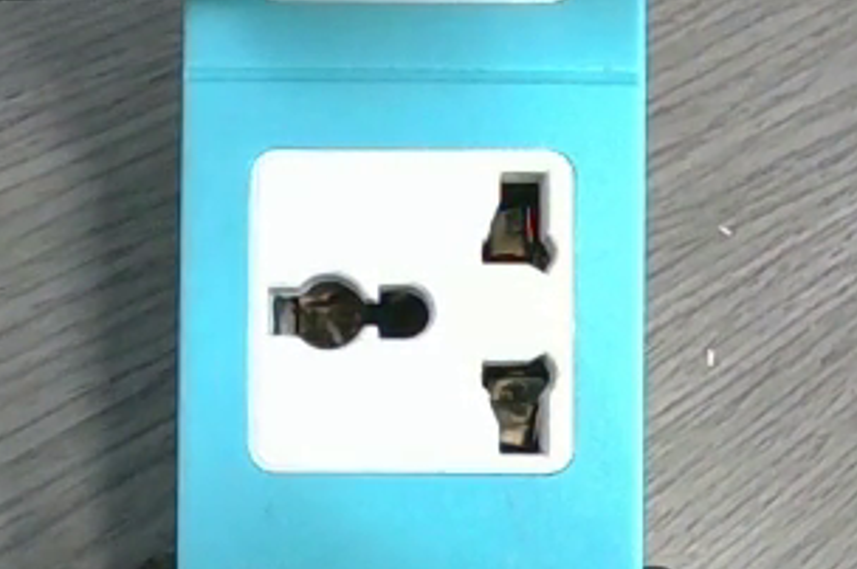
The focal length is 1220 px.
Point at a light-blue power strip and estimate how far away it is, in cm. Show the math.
Location: (410, 522)
Edge pixels: (178, 506), (641, 511)
Span in the image = √((641 − 178)² + (511 − 506)²) = 463 px
Physical span ≈ 4.8 cm
Distance = focal length × physical span ÷ span in the image = 1220 × 4.8 ÷ 463 = 12.6 cm
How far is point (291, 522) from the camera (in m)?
0.125
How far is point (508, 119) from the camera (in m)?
0.125
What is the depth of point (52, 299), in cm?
15.7
